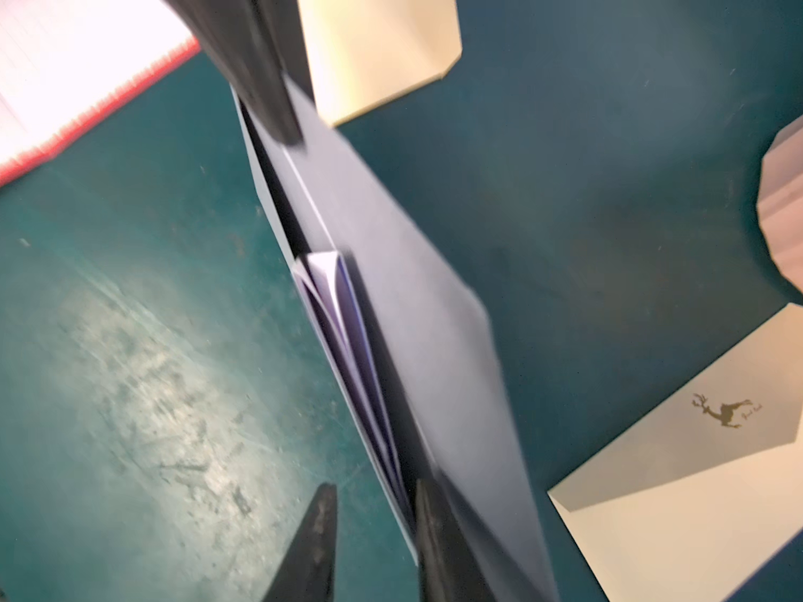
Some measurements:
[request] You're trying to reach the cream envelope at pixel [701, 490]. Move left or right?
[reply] Right.
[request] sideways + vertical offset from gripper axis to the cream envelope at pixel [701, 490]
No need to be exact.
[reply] Right by 0.22 m, down by 0.12 m.
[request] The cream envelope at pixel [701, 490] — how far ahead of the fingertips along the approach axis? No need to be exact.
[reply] 0.10 m.
